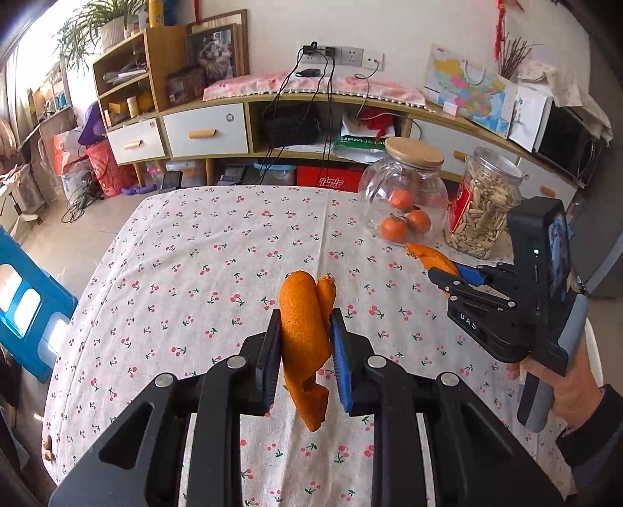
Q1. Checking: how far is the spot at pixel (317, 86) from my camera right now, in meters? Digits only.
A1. 0.635

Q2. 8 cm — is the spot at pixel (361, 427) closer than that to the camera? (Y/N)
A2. N

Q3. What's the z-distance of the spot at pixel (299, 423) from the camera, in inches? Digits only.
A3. 6.9

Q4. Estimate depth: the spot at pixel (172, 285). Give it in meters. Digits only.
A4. 0.273

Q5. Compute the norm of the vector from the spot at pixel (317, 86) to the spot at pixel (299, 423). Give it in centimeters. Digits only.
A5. 83.9

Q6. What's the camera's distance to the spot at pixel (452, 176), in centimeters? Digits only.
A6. 74.1

